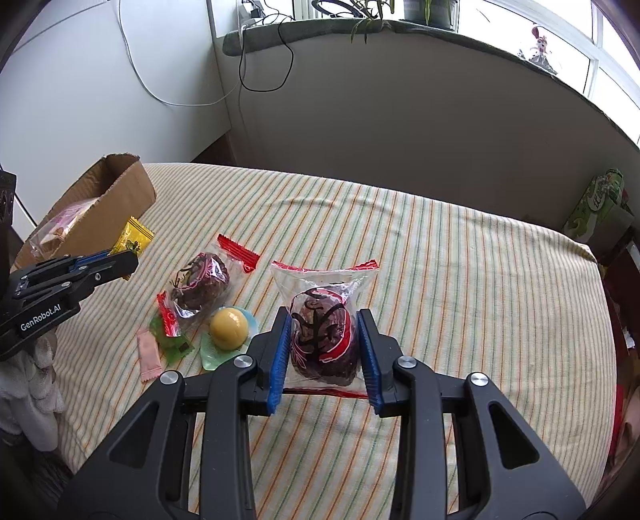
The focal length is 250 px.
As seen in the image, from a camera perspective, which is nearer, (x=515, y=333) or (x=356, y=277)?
(x=356, y=277)

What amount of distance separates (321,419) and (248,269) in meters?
0.11

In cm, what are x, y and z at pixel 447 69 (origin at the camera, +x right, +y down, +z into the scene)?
(27.1, -39.6, 37.0)

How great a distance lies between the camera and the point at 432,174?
58.1 cm

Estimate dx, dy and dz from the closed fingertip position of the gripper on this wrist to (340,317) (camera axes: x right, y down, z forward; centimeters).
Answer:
(0.7, -1.1, -3.2)

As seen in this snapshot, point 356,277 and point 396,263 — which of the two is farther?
point 396,263

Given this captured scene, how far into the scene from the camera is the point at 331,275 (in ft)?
0.38

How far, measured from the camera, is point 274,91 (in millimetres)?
541

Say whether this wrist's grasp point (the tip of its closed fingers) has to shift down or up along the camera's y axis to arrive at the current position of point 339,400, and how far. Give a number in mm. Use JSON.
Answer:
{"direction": "down", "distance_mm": 53}

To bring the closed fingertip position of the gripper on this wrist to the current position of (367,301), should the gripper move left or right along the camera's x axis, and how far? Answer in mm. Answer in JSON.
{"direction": "right", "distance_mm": 32}

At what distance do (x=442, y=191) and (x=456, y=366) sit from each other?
58.2cm

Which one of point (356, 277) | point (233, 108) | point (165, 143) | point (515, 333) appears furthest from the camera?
point (233, 108)

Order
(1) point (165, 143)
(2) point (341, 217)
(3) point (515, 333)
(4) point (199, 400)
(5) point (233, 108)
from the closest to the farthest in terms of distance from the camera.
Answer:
(4) point (199, 400) → (3) point (515, 333) → (2) point (341, 217) → (1) point (165, 143) → (5) point (233, 108)

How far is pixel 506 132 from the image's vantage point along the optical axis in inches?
16.11

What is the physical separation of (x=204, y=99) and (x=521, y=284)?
774 mm

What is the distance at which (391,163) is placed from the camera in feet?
1.98

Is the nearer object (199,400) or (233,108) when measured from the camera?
(199,400)

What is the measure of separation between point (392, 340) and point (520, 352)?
0.14 m

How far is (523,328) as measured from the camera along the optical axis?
14.2cm

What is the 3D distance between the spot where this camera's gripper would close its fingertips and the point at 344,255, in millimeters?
78

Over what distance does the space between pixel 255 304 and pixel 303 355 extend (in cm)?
9.0

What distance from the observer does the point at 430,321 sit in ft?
0.52

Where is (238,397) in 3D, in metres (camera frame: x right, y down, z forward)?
(-0.025, 0.043, 0.062)

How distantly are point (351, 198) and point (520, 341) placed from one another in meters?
0.20

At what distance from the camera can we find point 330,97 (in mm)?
517

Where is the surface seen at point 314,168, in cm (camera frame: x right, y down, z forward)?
(-2.0, -24.9, 69.8)

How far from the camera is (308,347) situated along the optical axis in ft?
0.31
